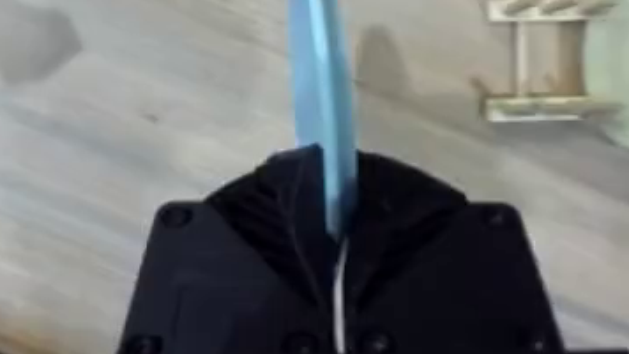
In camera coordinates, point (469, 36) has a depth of 44.2 centimetres.
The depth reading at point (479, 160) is 45.2 centimetres.
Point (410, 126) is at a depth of 45.1 centimetres.
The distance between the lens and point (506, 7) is 42.2 centimetres.
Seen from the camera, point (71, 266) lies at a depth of 47.0 centimetres.
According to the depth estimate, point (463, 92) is 44.7 centimetres from the camera.
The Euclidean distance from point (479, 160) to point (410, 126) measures 5.4 centimetres.
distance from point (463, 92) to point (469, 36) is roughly 4.0 centimetres
